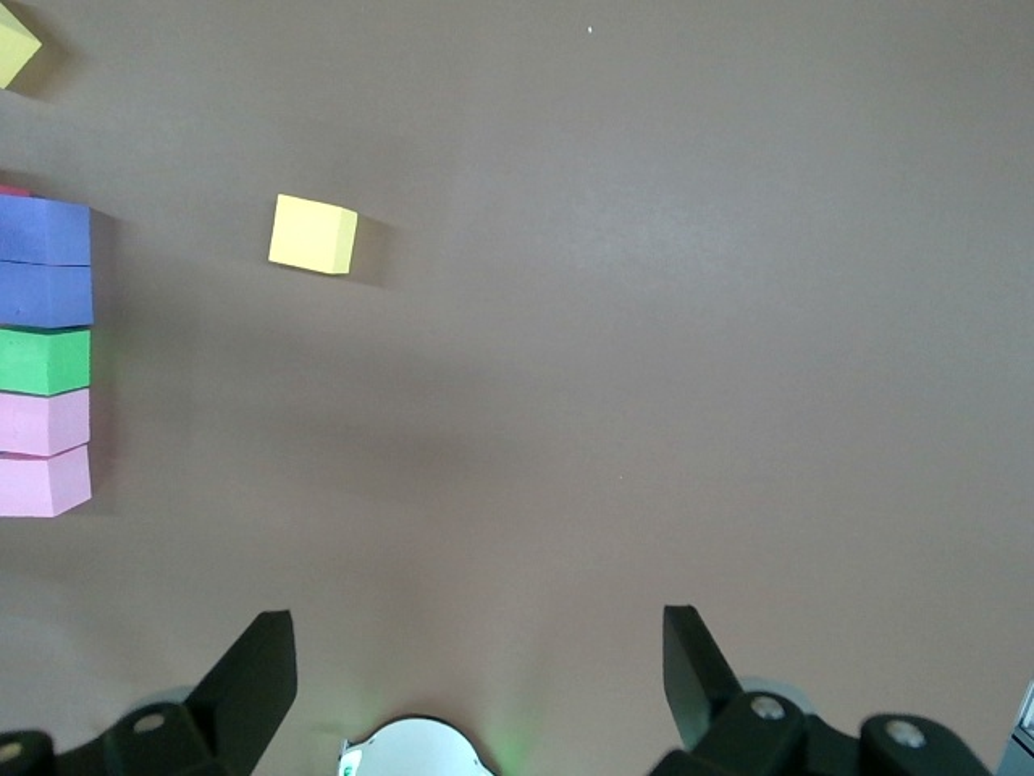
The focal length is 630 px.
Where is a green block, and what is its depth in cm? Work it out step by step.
Position in the image: (41, 362)
Endpoints: (45, 332), (45, 395)
Size in the image = 395 - 332 = 63 px
Actual size: about 6.2 cm
Distance from the camera = focal length * actual size / size in the image = 630 * 6.2 / 63 = 62.0 cm
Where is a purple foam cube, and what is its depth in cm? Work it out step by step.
Position in the image: (41, 230)
Endpoints: (43, 264), (46, 200)
Size in the image = sqrt((46 - 43)^2 + (264 - 200)^2) = 64 px
Actual size: about 6.0 cm
Distance from the camera = focal length * actual size / size in the image = 630 * 6.0 / 64 = 59.1 cm
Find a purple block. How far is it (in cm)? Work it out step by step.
Position in the image: (37, 424)
Endpoints: (43, 396), (45, 454)
Size in the image = sqrt((45 - 43)^2 + (454 - 396)^2) = 58 px
Actual size: about 5.9 cm
Distance from the camera = focal length * actual size / size in the image = 630 * 5.9 / 58 = 64.1 cm
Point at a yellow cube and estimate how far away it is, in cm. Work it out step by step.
Position in the image: (314, 233)
Endpoints: (273, 228), (352, 243)
Size in the image = sqrt((352 - 273)^2 + (243 - 228)^2) = 80 px
Actual size: about 7.4 cm
Distance from the camera = focal length * actual size / size in the image = 630 * 7.4 / 80 = 58.3 cm
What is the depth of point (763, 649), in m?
0.718
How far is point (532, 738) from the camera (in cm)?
74.1
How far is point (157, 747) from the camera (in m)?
0.096
